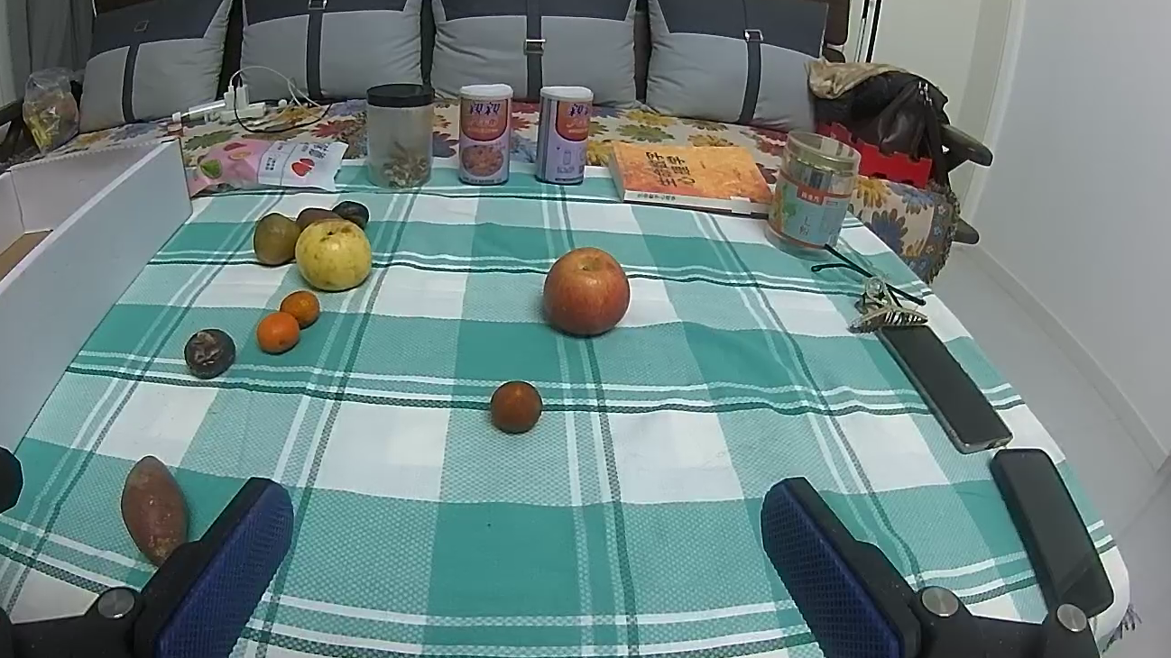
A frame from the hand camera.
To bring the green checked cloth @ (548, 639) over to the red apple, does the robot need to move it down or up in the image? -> up
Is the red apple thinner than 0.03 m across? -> No.
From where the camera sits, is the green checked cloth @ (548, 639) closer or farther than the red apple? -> closer
